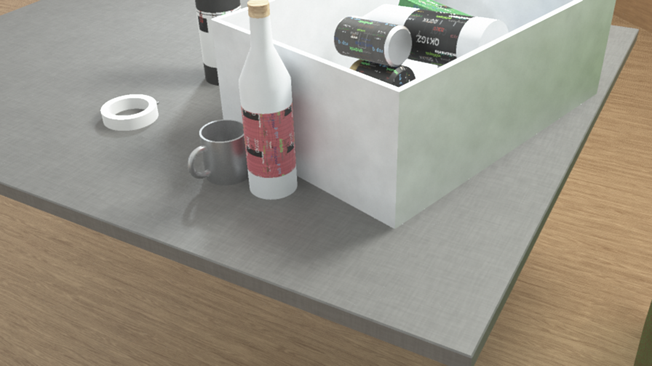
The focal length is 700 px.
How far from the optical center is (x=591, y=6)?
1.19 meters

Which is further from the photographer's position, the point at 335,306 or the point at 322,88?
the point at 322,88

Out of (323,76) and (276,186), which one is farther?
(276,186)

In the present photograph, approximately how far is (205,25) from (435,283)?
741mm

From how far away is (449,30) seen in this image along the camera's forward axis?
1115 millimetres

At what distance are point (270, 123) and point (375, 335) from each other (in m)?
0.34

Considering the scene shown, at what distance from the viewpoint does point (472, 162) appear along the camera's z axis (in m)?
1.10

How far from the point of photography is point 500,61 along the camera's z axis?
1044 millimetres

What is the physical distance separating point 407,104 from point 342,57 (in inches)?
19.60

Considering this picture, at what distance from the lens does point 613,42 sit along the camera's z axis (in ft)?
5.14

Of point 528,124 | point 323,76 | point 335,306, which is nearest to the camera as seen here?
point 335,306

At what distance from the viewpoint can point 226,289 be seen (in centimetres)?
221.5

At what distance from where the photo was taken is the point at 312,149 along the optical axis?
3.540 feet

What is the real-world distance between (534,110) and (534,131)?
0.05 meters

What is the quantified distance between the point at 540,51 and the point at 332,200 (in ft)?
1.36

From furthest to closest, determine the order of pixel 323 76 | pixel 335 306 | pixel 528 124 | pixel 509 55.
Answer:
pixel 528 124 > pixel 509 55 > pixel 323 76 > pixel 335 306

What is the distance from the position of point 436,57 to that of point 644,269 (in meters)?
1.46

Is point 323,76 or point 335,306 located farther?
point 323,76

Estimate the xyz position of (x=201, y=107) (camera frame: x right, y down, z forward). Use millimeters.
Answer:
(-243, -148, 1356)

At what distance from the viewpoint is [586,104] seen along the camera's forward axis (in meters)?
1.32

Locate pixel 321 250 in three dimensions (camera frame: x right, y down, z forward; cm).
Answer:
(-0.7, 9.4, 97.6)

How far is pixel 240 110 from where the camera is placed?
1.18 meters

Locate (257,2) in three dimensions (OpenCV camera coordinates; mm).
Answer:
(-93, -246, 950)
